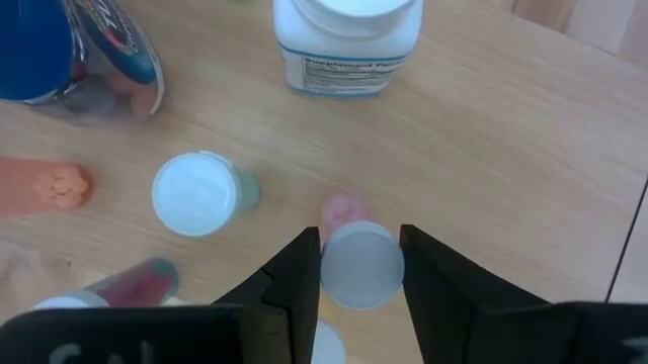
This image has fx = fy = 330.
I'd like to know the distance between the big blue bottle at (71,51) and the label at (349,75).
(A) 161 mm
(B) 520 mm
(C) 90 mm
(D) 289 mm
C
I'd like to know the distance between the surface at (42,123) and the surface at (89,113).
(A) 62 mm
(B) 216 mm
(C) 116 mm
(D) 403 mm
A
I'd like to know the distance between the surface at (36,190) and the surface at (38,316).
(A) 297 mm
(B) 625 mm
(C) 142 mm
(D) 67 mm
C
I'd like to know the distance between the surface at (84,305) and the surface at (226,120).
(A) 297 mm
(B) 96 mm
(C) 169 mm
B
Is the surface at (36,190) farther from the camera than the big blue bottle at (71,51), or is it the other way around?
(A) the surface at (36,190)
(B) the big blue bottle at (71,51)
A
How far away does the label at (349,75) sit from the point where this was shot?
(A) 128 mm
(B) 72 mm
A
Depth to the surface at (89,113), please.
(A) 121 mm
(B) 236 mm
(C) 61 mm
A
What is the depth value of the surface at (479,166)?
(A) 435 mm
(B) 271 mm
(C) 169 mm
C
